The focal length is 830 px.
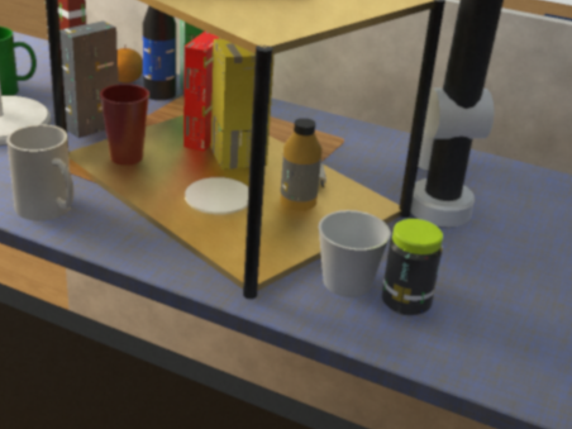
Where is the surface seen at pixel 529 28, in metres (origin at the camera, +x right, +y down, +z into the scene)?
(0.423, -0.323, 1.440)

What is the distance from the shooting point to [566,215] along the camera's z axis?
126.2 cm

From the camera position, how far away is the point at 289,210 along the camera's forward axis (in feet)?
3.927

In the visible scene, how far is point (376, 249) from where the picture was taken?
1.012m

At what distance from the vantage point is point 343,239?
108.9cm

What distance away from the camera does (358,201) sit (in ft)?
4.038

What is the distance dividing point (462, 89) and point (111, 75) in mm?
583

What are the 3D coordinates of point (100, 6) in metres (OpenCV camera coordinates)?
(-0.410, -0.458, 1.815)

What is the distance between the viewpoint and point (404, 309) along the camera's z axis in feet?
3.353

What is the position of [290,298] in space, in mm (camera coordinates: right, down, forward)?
(6, 104, 1047)

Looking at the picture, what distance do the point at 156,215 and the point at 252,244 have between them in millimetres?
223

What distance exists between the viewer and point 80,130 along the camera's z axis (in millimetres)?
1362

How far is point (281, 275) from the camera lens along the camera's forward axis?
107.4 cm

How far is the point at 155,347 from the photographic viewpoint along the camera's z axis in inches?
26.28

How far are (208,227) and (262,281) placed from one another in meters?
0.140
